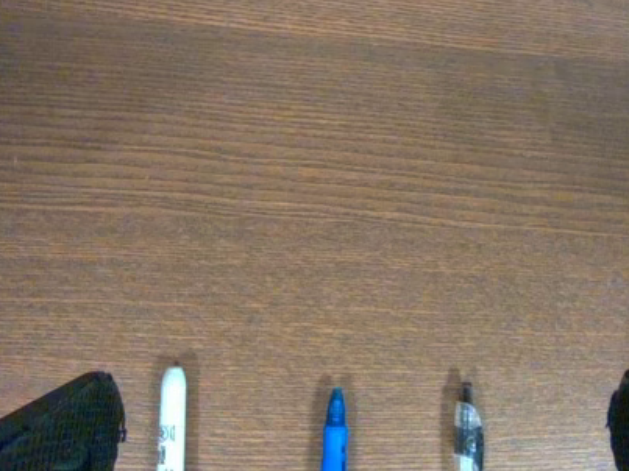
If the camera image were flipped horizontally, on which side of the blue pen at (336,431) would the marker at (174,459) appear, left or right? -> Right.
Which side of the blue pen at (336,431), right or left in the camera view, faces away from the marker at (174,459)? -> Right.
